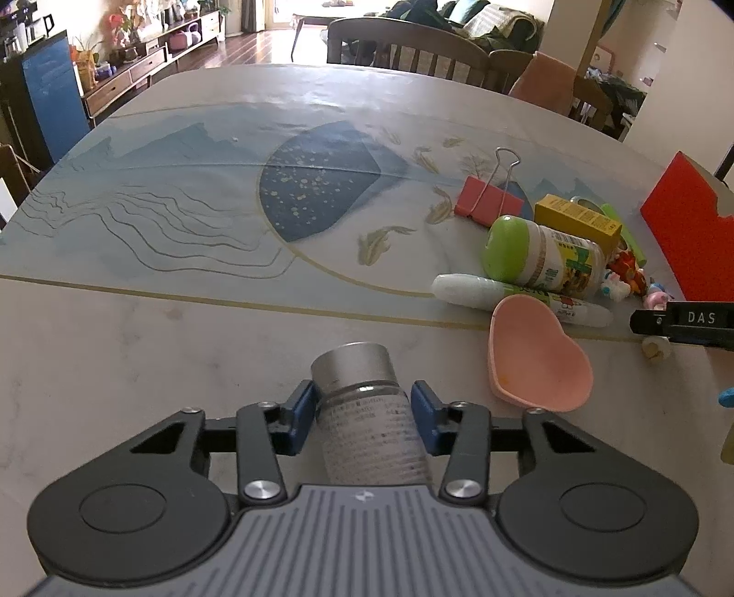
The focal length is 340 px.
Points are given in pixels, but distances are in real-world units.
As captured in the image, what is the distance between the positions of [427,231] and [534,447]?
0.637 ft

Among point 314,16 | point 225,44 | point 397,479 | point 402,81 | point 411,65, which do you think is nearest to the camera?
point 397,479

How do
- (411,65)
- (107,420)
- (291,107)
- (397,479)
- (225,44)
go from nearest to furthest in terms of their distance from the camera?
(397,479), (107,420), (291,107), (411,65), (225,44)

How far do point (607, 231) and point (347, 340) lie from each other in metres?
0.202

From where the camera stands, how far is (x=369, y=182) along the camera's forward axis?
0.885 feet

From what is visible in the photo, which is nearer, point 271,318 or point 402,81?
point 271,318

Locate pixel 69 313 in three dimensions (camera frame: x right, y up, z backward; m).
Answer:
(-0.203, -0.004, -0.173)

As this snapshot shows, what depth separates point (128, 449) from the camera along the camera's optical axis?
65 millimetres

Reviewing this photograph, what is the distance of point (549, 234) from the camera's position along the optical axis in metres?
0.194

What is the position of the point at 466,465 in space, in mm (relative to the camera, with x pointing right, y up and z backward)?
(24, -36, -69)

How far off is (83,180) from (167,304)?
22.7 centimetres

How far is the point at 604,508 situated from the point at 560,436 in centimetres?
3.5

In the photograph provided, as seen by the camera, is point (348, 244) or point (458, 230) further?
point (458, 230)

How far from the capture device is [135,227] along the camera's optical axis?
22.0 centimetres

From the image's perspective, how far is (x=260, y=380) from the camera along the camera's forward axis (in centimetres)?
17.0

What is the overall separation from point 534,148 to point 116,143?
508 millimetres

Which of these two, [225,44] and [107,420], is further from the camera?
[225,44]

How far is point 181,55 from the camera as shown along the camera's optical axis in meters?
2.301

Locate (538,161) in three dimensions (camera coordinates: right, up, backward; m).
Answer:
(0.208, 0.172, -0.341)

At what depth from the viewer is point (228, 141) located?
0.293 metres

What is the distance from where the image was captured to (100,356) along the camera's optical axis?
16.2cm

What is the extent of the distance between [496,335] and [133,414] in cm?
20.3

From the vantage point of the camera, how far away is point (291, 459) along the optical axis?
0.489ft
